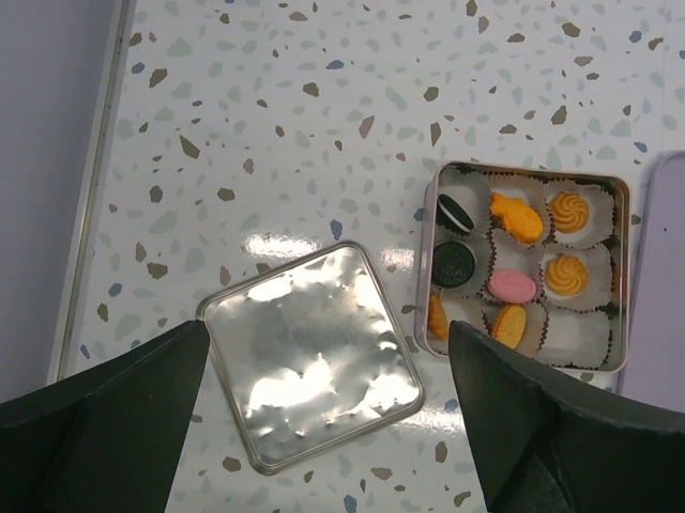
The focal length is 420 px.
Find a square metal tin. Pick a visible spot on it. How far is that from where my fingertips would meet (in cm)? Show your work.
Where the fingertips would meet: pixel (326, 328), depth ≈ 14.8 cm
Square metal tin: pixel (317, 371), depth ≈ 41.8 cm
Ahead = object depth - fingertip depth = 41.8 - 14.8 = 27.0 cm
Right of the fingertips ≈ -2.4 cm
Down from the fingertips ≈ 8.7 cm
Total distance = √(ahead² + right² + down²) = √(27.0² + (-2.4)² + 8.7²) = 28.5 cm
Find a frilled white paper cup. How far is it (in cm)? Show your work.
Position in the image: (597, 230)
Edge pixels: (579, 184), (579, 248)
Apparent size = 248 - 184 = 64 px
Real size ≈ 6.4 cm
Distance = focal length × real size / apparent size = 420 × 6.4 / 64 = 42.0 cm
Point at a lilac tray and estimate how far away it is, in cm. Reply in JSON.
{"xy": [653, 378], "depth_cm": 41.1}
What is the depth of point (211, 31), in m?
0.47
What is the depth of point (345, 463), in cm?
40.8
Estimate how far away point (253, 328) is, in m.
0.42
